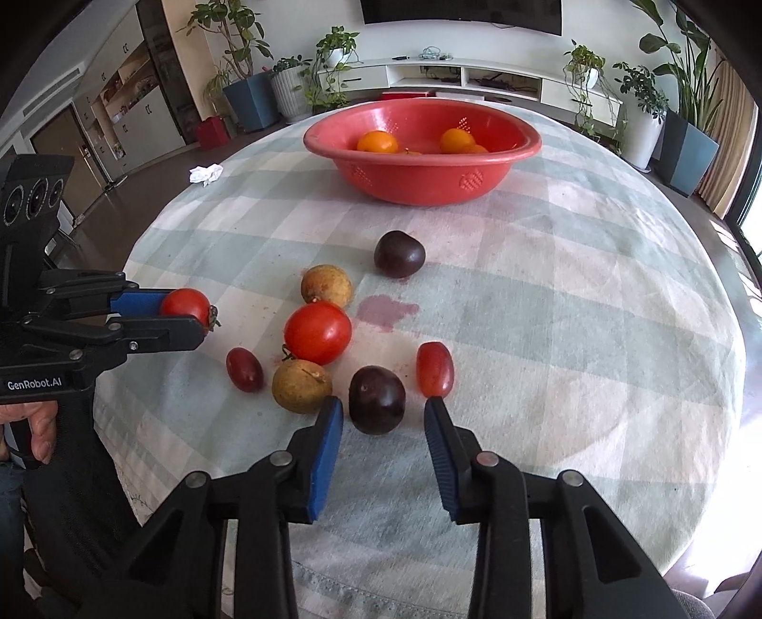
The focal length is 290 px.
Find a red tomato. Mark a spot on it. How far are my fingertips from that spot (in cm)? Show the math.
Where the fingertips would meet: pixel (384, 411), depth ~ 12.9 cm
Red tomato: pixel (318, 332), depth ~ 13.4 cm
Ahead = object depth - fingertip depth = 13.4 - 12.9 = 0.5 cm
Right of the fingertips ~ -3.0 cm
Down from the fingertips ~ -3.6 cm
Straight-line distance = sqrt(ahead**2 + right**2 + down**2) = sqrt(0.5**2 + (-3.0)**2 + (-3.6)**2) = 4.7 cm
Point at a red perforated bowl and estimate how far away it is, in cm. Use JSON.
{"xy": [429, 179], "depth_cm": 16.7}
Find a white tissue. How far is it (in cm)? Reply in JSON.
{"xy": [199, 174], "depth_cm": 29.6}
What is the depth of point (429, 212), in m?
0.210
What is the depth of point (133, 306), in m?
0.128
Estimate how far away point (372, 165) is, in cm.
16.6
